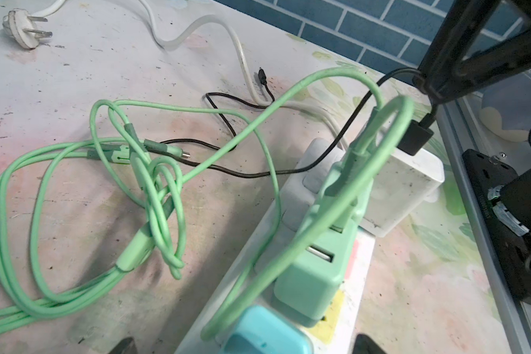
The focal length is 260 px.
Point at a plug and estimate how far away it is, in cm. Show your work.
Pixel: (20, 26)
Endpoints: (15, 40), (36, 16)
Span in the image = √((36 − 15)² + (40 − 16)²) = 32 px
Physical span ≈ 3.3 cm
Distance from the camera = focal length × physical span ÷ span in the image = 260 × 3.3 ÷ 32 = 26.8 cm
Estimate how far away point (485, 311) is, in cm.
22.2
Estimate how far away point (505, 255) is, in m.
0.254
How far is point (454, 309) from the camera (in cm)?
21.5
